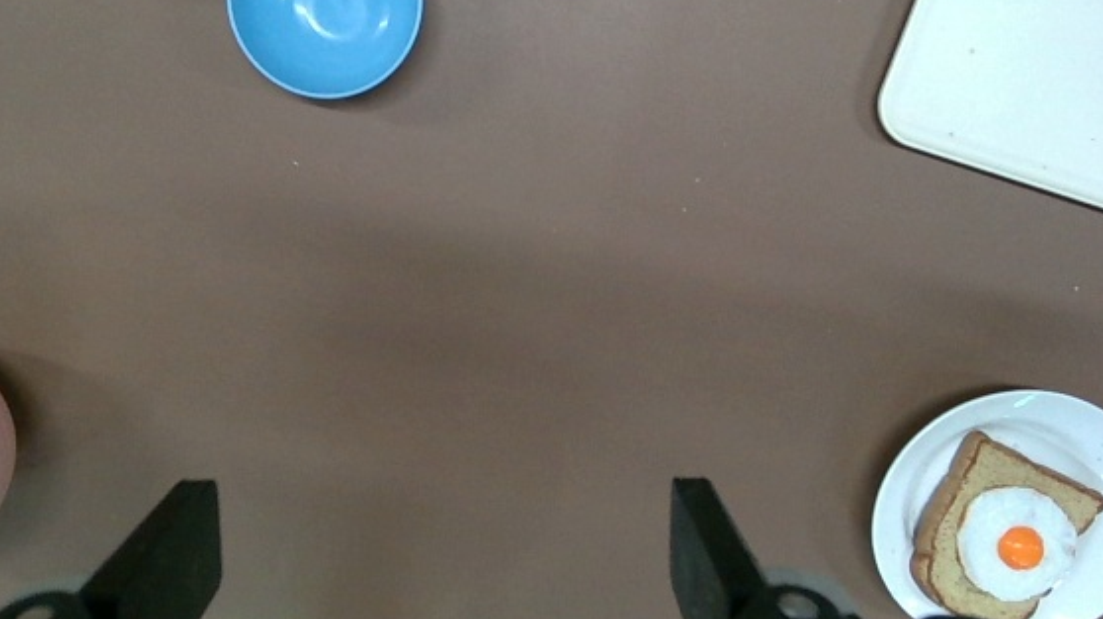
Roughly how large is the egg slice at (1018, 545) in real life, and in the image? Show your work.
Actual span ≈ 8.5 cm
Endpoints: (965, 518), (1069, 571)
Span in pixels = √((1069 − 965)² + (571 − 518)²) = 117 px
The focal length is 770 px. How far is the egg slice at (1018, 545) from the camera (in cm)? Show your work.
Distance = focal length × actual span / span in pixels = 770 × 8.5 / 117 = 55.9 cm
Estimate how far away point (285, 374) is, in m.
0.616
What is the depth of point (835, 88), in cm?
57.1
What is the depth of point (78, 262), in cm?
60.3
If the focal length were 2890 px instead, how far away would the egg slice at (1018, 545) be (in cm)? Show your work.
Distance = focal length × actual span / span in pixels = 2890 × 8.5 / 117 = 210.0 cm
